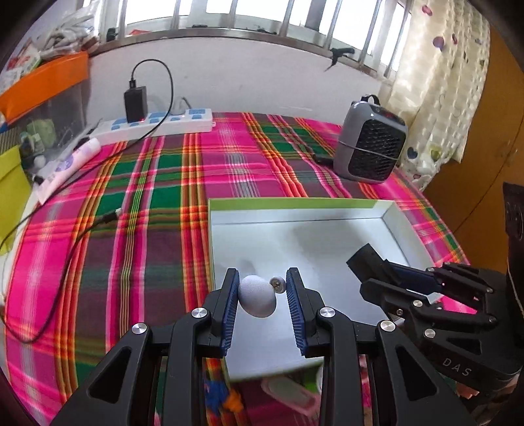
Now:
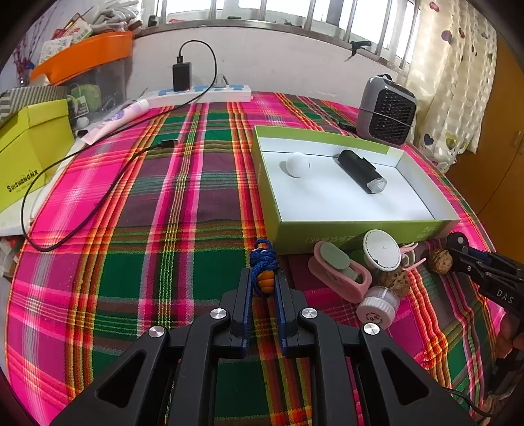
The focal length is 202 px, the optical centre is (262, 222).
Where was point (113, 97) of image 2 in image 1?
[70, 127]
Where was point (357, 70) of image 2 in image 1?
[337, 81]
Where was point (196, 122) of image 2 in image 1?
[146, 172]
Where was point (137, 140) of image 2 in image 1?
[84, 202]
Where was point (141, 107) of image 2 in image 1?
[91, 148]
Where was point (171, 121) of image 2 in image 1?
[120, 171]
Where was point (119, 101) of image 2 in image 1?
[77, 130]
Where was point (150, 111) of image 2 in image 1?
[102, 149]
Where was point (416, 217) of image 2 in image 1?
hidden
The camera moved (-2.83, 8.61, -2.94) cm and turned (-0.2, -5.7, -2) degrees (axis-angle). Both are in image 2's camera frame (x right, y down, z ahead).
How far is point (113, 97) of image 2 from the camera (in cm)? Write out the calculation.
In image 1: (70, 127)
Lens distortion: too large to triangulate
Estimated depth ≈ 33.5 cm
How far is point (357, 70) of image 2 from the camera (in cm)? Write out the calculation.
In image 1: (337, 81)
Lens distortion: too large to triangulate
Estimated depth ≈ 47.8 cm
